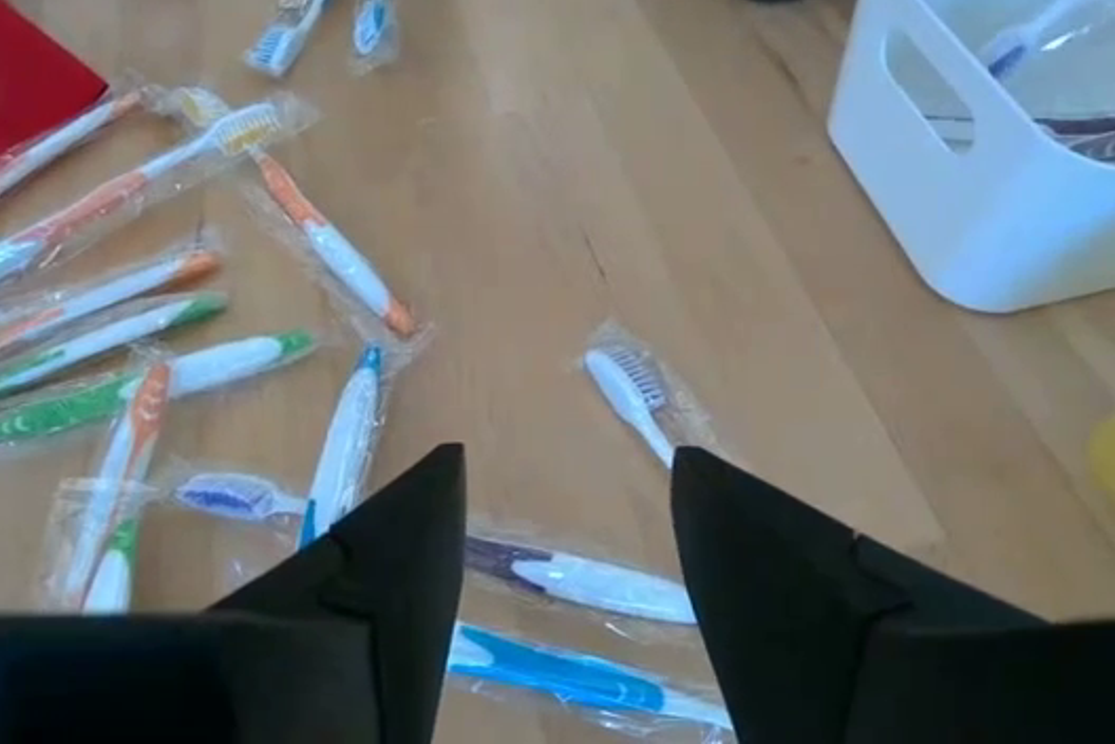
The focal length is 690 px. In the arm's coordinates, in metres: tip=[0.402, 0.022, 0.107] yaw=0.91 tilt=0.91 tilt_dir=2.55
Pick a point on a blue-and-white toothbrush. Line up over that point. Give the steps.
Blue-and-white toothbrush: at (596, 683)
Spot straight below the gripper: (580, 624)
Offset right in the picture ≈ 0.003 m
Offset up in the picture ≈ -0.018 m
Picture right, in the arm's axes = (cos(yaw), sin(yaw)) = (cos(0.91), sin(0.91)) = (0.614, 0.790)
Picture up, in the arm's axes = (-sin(yaw), cos(yaw)) = (-0.790, 0.614)
Move = offset right × picture right + offset up × picture up = 0.003 × (0.614, 0.790) + (-0.018) × (-0.790, 0.614) = (0.016, -0.009) m
Target = tip + move = (0.402, 0.022) + (0.016, -0.009) = (0.418, 0.013) m
Distance to move = √(0.016² + (-0.009)²) = 0.018 m
Lined up before the move (within 0.02 m)? 0.018 < 0.02, so yes
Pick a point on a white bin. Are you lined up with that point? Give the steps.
White bin: at (1029, 225)
Spot straight below the gripper: (580, 624)
Offset right in the picture ≈ 0.146 m
Offset up in the picture ≈ 0.106 m
Picture right, in the arm's axes = (cos(yaw), sin(yaw)) = (cos(0.91), sin(0.91)) = (0.614, 0.790)
Picture up, in the arm's axes = (-sin(yaw), cos(yaw)) = (-0.790, 0.614)
Move = offset right × picture right + offset up × picture up = 0.146 × (0.614, 0.790) + 0.106 × (-0.790, 0.614) = (0.006, 0.180) m
Target = tip + move = (0.402, 0.022) + (0.006, 0.180) = (0.408, 0.202) m
Distance to move = √(0.006² + 0.180²) = 0.180 m
Lined up (within 0.02 m)? 0.180 ≥ 0.02, so no
